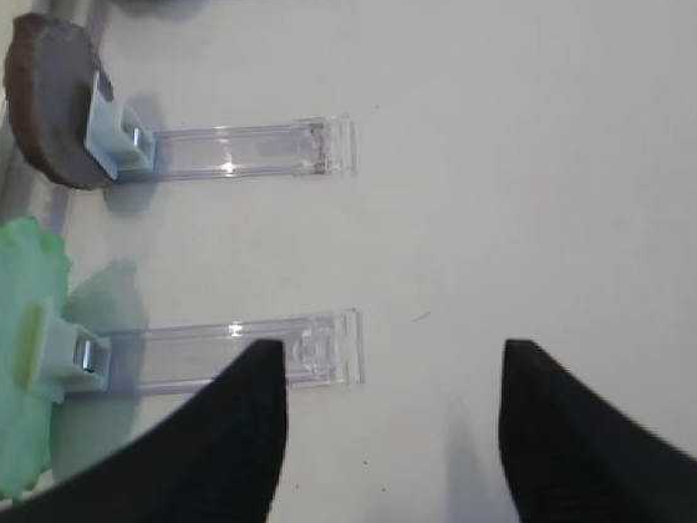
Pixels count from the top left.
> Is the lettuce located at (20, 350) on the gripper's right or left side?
Left
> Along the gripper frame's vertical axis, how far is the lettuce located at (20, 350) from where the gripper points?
Down 2.6 inches
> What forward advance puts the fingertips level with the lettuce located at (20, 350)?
4.9 inches
